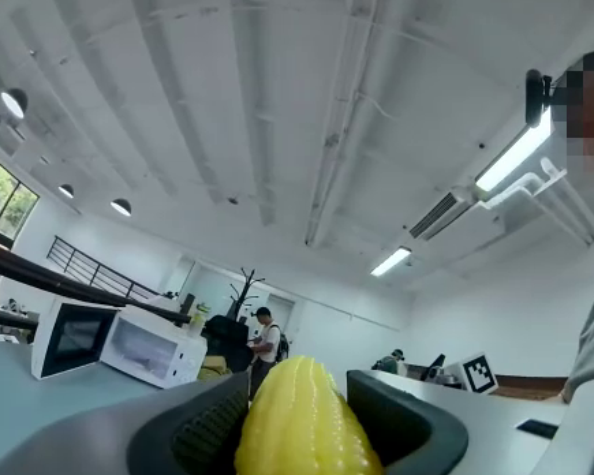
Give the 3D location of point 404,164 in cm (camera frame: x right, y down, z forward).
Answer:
(132.9, -94.4, 241.6)

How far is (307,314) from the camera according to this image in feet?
14.350

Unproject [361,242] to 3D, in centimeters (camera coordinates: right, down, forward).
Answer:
(133.9, 8.0, 423.8)

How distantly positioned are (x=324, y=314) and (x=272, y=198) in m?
2.772

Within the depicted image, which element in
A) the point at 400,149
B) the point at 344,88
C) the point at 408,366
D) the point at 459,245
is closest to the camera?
the point at 344,88

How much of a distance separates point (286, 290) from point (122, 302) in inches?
151.01

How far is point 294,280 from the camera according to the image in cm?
466.1

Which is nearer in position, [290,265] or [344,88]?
[344,88]

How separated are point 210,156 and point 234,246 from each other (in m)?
2.139

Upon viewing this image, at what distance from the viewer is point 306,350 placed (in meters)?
4.030

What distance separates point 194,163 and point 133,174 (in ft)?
8.054

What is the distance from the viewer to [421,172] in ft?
7.825

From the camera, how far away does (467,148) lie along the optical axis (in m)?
1.838

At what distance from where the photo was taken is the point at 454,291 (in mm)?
3248

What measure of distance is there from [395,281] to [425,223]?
2759mm

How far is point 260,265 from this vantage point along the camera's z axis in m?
4.788

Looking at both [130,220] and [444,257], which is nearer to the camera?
[444,257]

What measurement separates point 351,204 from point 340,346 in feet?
9.802

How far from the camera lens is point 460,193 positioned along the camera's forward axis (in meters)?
1.740

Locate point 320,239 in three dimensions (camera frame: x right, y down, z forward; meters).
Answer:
(0.500, 0.038, 4.457)

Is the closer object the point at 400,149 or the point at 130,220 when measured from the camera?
the point at 400,149

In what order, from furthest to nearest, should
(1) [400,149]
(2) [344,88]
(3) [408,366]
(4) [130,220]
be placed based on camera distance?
1. (4) [130,220]
2. (3) [408,366]
3. (1) [400,149]
4. (2) [344,88]

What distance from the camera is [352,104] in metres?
1.913
